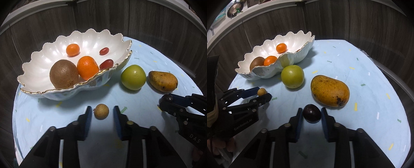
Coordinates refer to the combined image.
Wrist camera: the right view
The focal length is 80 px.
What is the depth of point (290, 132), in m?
0.068
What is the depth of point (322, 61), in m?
0.215
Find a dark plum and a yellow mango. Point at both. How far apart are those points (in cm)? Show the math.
Dark plum: pixel (312, 113), depth ≈ 10.6 cm
Yellow mango: pixel (330, 92), depth ≈ 11.0 cm
Offset in the image plane ≈ 3.8 cm
Depth offset = 11.0 − 10.6 = 0.4 cm
Straight-line distance = √(offset in the image plane² + depth offset²) = √(3.8² + 0.4²) = 3.8 cm
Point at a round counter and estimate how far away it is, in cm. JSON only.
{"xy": [349, 62], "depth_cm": 20.1}
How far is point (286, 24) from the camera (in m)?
0.404
